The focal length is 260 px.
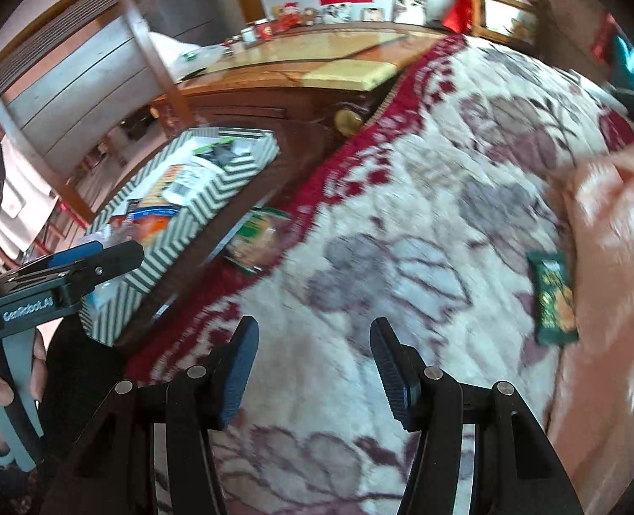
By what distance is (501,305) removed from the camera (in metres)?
0.179

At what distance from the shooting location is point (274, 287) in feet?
0.747

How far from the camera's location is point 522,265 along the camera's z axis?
0.194 meters

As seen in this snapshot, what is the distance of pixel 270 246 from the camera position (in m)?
0.232

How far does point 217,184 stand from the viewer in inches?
10.46

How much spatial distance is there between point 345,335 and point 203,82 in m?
1.029

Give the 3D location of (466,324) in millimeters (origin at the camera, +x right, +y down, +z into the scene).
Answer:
(119, 53, 176)

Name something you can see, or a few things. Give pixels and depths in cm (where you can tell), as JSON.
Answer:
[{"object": "green-edged snack bag", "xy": [260, 240], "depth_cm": 22.9}, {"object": "green-and-white striped box", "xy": [216, 198], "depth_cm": 27.3}, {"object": "flowered red-and-cream blanket", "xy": [400, 198], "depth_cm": 25.4}, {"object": "pink cloth", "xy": [610, 240]}, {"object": "small dark green packet", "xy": [555, 298]}]

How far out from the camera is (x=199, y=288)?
25.5 centimetres

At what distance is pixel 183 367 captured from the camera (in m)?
0.202

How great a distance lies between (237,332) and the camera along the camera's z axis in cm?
10.0

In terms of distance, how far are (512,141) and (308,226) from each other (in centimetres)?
33.0

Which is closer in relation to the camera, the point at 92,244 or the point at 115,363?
the point at 92,244

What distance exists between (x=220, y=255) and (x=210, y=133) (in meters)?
0.251

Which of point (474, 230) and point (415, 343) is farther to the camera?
point (474, 230)

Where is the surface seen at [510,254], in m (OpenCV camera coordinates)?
(0.189, -0.004, 0.201)

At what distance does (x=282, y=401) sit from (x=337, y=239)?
15.0cm

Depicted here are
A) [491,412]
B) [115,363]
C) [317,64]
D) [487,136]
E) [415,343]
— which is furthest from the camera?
[317,64]
